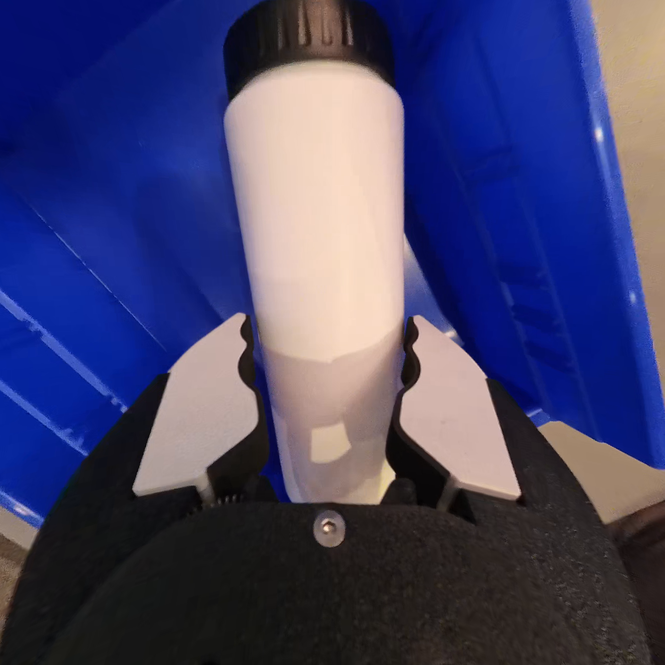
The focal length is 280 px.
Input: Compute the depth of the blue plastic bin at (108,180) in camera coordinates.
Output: Somewhere near 15.1cm.
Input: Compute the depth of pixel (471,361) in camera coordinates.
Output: Somewhere near 9.7cm.
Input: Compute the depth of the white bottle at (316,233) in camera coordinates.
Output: Somewhere near 9.4cm.
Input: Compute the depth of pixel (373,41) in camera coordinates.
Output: Somewhere near 8.4cm.
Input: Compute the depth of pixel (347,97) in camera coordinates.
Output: Somewhere near 8.2cm.
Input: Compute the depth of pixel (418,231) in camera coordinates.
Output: Somewhere near 16.9cm.
